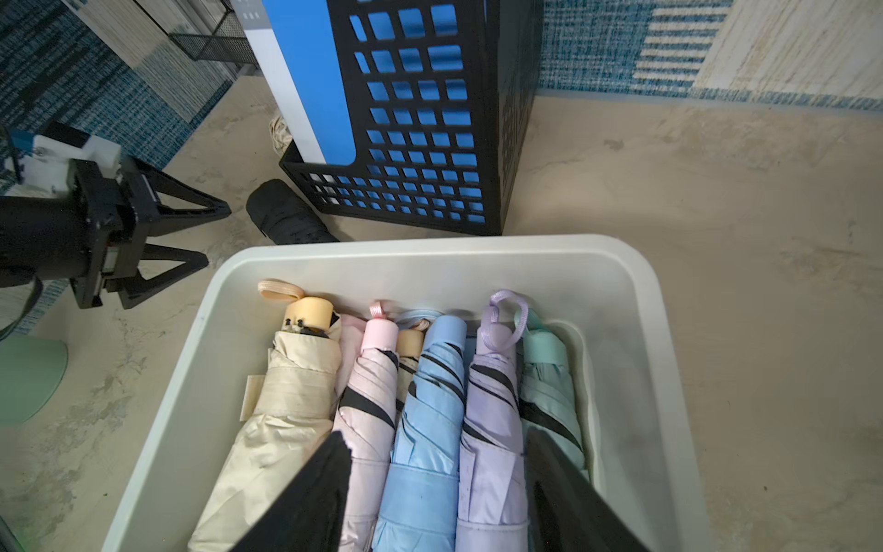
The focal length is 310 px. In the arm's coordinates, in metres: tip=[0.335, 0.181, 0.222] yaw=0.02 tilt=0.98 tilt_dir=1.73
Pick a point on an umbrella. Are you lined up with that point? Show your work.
Umbrella: at (418, 507)
Where the gripper would land if lowered vertically: (474, 454)
Offset right in the image ~ -0.036 m
Offset up in the image ~ -0.025 m
Image right, in the arm's axes = (cos(yaw), sin(yaw)) = (cos(0.02), sin(0.02)) = (1.000, 0.020)
Image up, in the arm's axes = (-sin(yaw), cos(yaw)) = (-0.020, 1.000)
Move = offset right * image right + offset up * image up = -0.036 * (1.000, 0.020) + (-0.025) * (-0.020, 1.000) = (-0.035, -0.026) m
Goal = tip + move = (0.335, 0.181) + (-0.035, -0.026) = (0.300, 0.155) m
Length of the move = sqrt((-0.035)**2 + (-0.026)**2) = 0.044 m
Lined up (within 0.02 m)? 0.044 >= 0.02, so no
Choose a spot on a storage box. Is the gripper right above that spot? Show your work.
Storage box: at (584, 278)
Where the gripper would land if lowered vertically: (474, 454)
Offset right in the image ~ 0.076 m
Offset up in the image ~ 0.092 m
Image right, in the arm's axes = (cos(yaw), sin(yaw)) = (cos(0.02), sin(0.02)) = (1.000, 0.020)
Image up, in the arm's axes = (-sin(yaw), cos(yaw)) = (-0.020, 1.000)
Move = offset right * image right + offset up * image up = 0.076 * (1.000, 0.020) + 0.092 * (-0.020, 1.000) = (0.074, 0.094) m
Goal = tip + move = (0.335, 0.181) + (0.074, 0.094) = (0.409, 0.275) m
Length of the move = sqrt(0.074**2 + 0.094**2) = 0.120 m
Lined up (within 0.02 m)? 0.120 >= 0.02, so no
